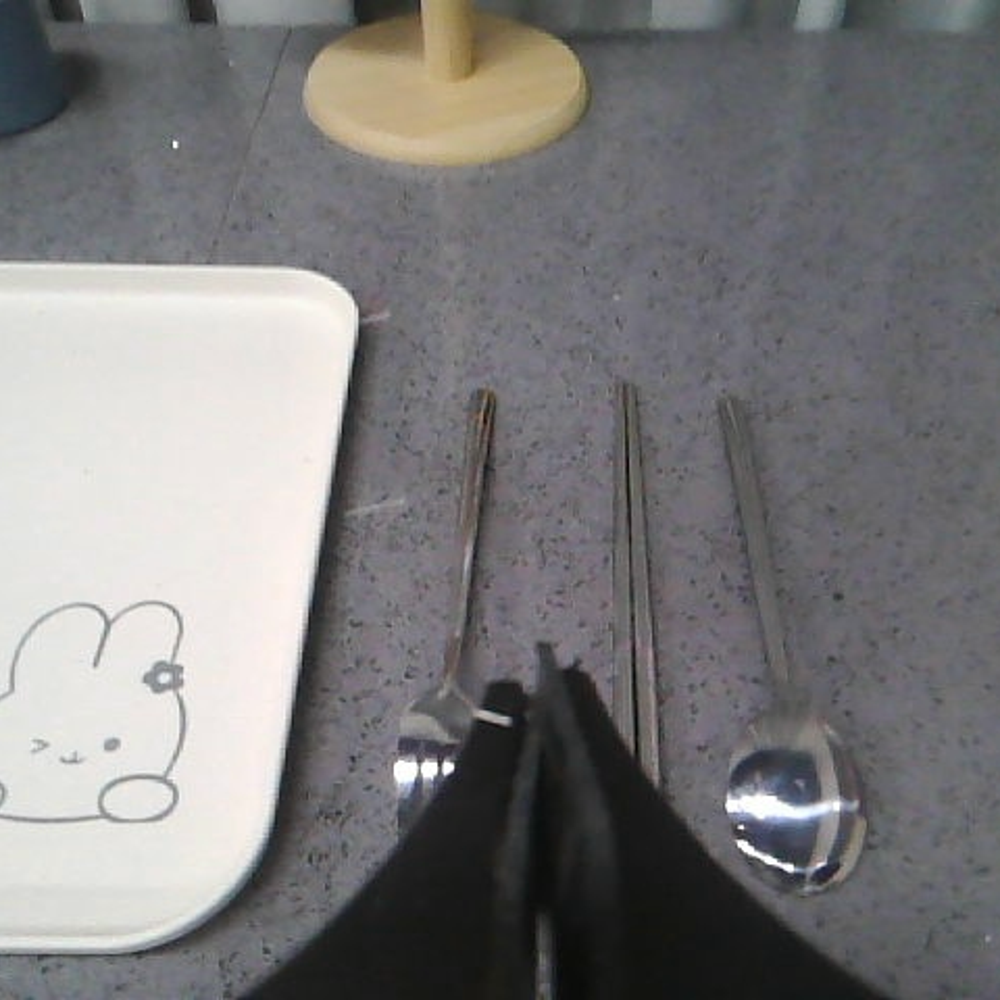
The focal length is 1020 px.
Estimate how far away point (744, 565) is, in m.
0.337
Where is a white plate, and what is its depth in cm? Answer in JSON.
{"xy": [101, 442], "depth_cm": 37.0}
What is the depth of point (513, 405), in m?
0.388
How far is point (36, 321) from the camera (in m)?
0.417
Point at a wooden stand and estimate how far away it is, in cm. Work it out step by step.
Position in the image: (453, 84)
Endpoints: (307, 82), (584, 82)
Apparent size = 584 - 307 = 277 px
Physical size ≈ 14.6 cm
Distance = focal length * physical size / apparent size = 1020 * 14.6 / 277 = 53.8 cm
